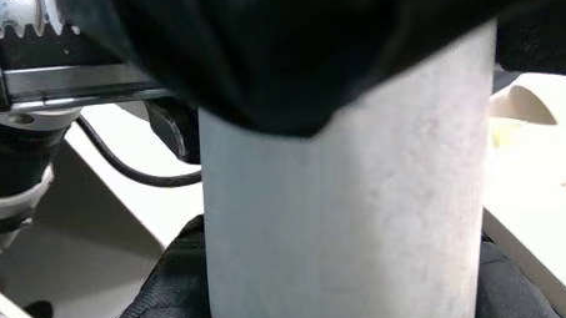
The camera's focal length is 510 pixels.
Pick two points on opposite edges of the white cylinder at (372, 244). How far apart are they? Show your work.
Physical size ~ 3.3 cm
Endpoints: (208, 244), (477, 244)
Size in pixels = 477 - 208 = 269 px
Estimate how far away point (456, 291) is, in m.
0.060
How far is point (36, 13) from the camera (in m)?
0.167
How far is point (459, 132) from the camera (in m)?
0.056
